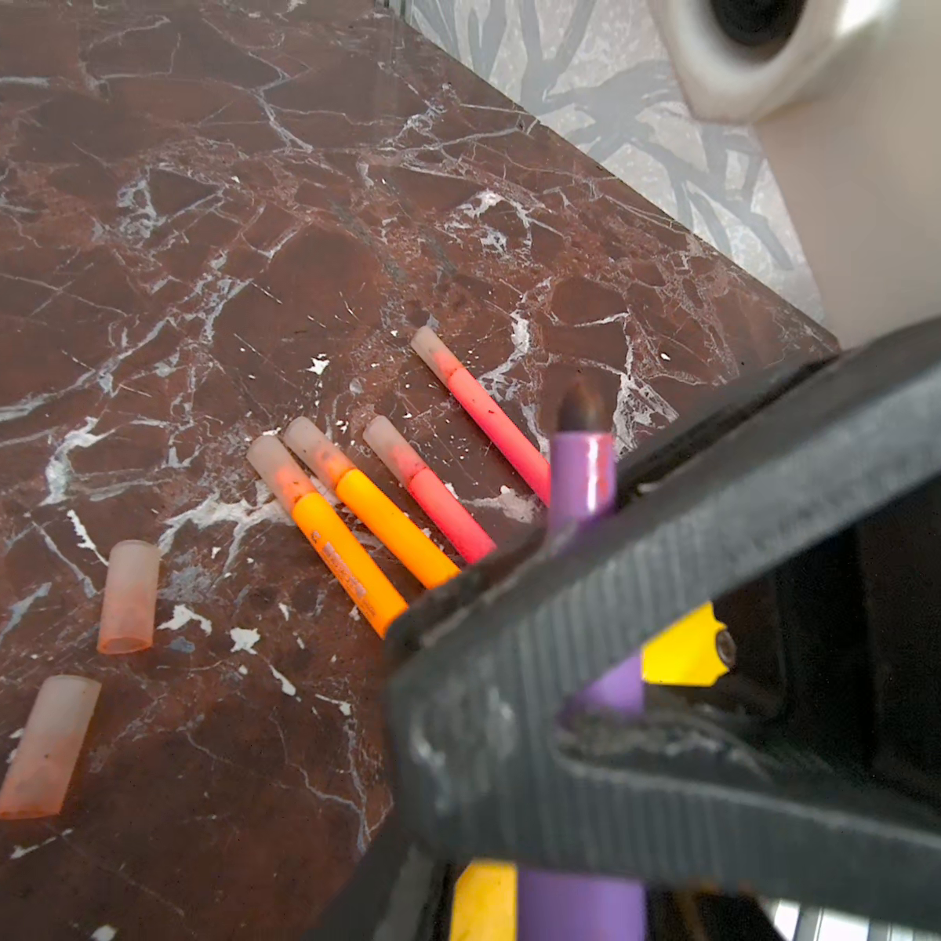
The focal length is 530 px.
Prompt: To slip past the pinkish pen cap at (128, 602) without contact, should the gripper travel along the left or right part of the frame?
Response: Right

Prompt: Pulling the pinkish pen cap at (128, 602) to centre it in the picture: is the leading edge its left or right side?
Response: Right

